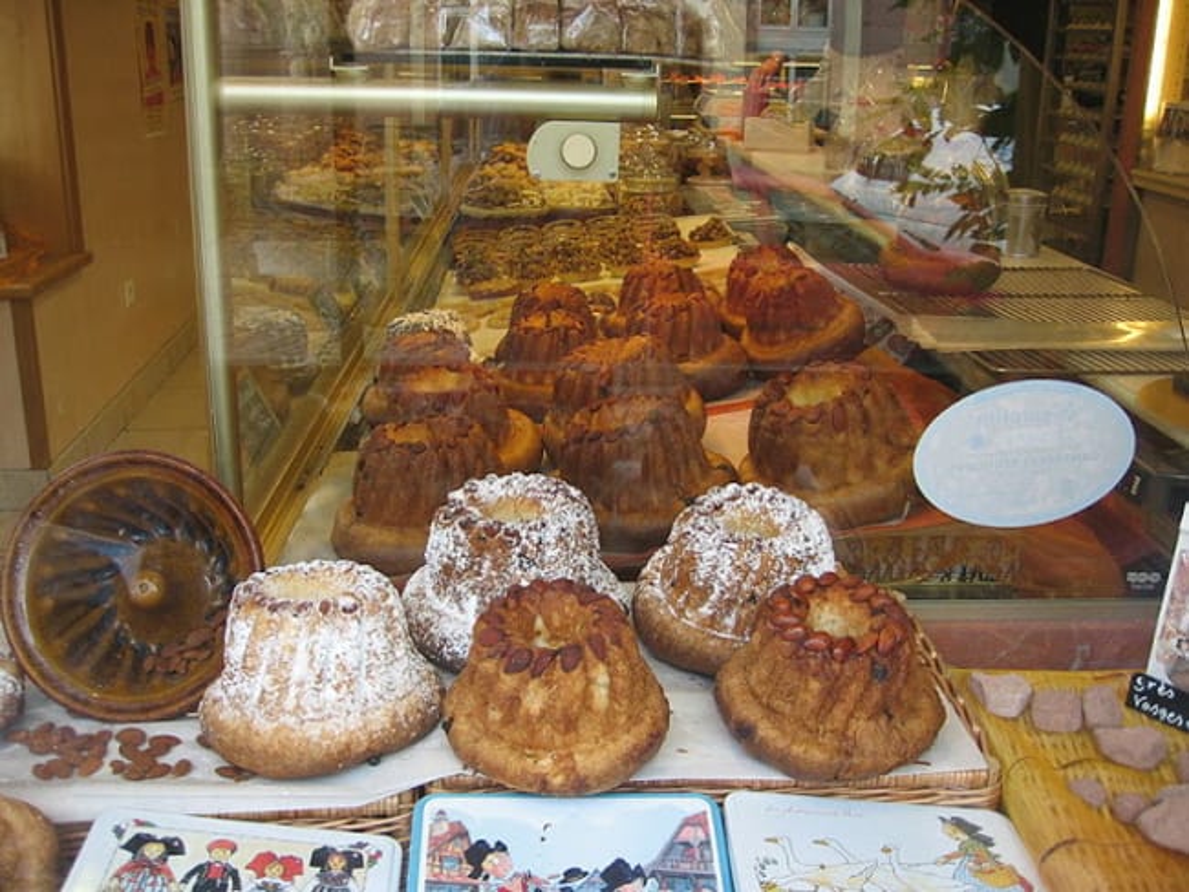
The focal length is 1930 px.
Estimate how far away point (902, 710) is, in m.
1.459
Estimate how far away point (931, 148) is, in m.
1.995
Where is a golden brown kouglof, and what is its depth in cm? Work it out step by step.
Pixel: (831, 682)
Endpoints: (732, 655), (944, 713)
Apparent size = sqrt((944 - 732)^2 + (713 - 655)^2) = 220 px
Physical size: about 16.5 cm
Depth = focal length * physical size / apparent size = 1930 * 16.5 / 220 = 144.8 cm
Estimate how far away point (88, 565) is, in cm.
156.5
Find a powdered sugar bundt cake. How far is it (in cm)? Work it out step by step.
Pixel: (317, 673)
Endpoints: (202, 730), (407, 629)
Apparent size = sqrt((407 - 202)^2 + (730 - 629)^2) = 229 px
Physical size: about 17.0 cm
Depth = focal length * physical size / apparent size = 1930 * 17.0 / 229 = 143.3 cm
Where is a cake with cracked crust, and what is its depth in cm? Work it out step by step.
Pixel: (555, 693)
Endpoints: (492, 602), (619, 783)
Apparent size = sqrt((619 - 492)^2 + (783 - 602)^2) = 221 px
Physical size: about 16.2 cm
Depth = focal length * physical size / apparent size = 1930 * 16.2 / 221 = 141.5 cm
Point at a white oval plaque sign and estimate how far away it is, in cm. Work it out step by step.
Pixel: (1025, 454)
Endpoints: (917, 472), (1135, 434)
Apparent size = sqrt((1135 - 917)^2 + (472 - 434)^2) = 221 px
Physical size: about 19.5 cm
Depth = focal length * physical size / apparent size = 1930 * 19.5 / 221 = 170.3 cm
